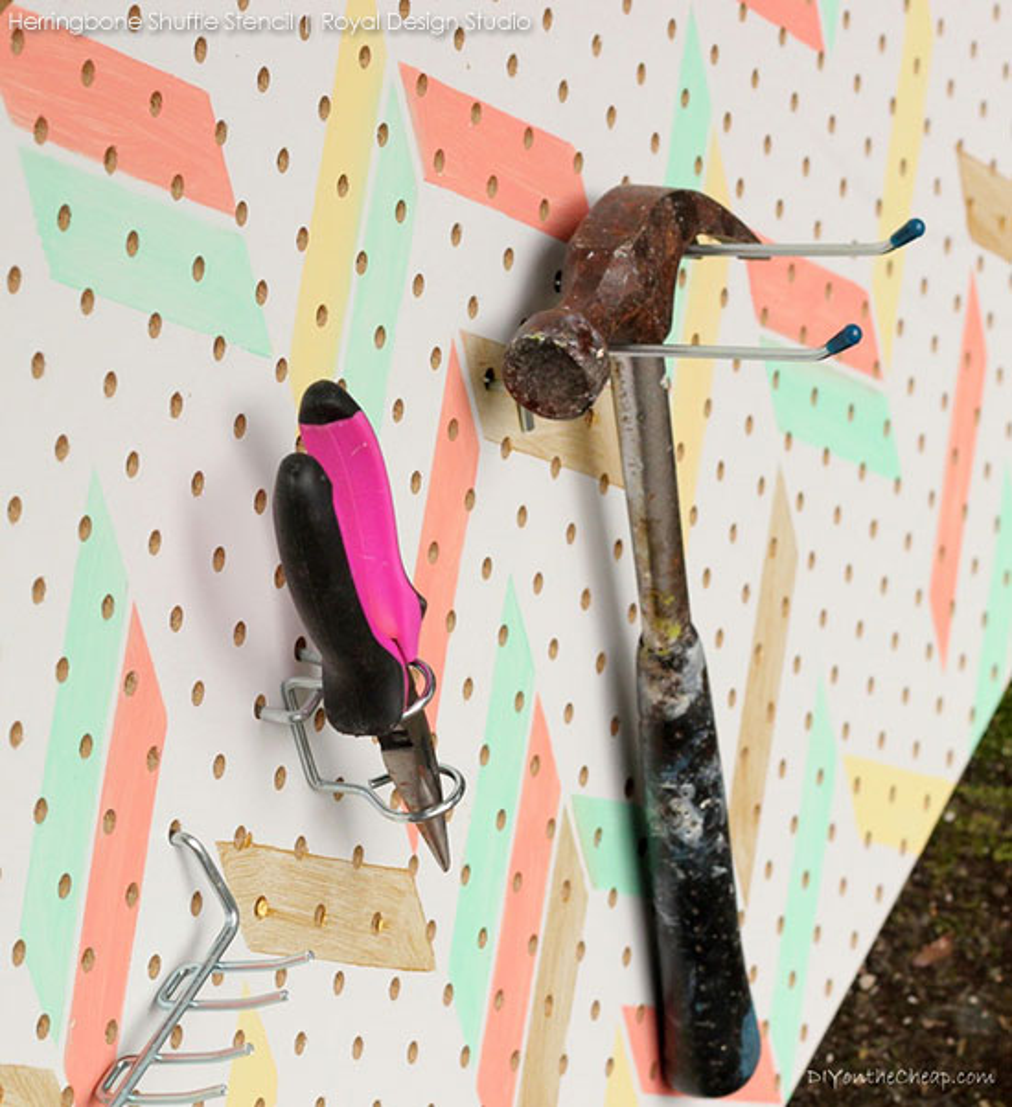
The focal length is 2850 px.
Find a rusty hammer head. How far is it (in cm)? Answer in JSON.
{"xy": [611, 293], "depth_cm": 95.4}
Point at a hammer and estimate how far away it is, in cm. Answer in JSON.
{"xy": [672, 650], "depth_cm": 102.6}
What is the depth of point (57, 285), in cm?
81.7
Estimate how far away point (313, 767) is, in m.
0.919
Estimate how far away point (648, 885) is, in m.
1.090
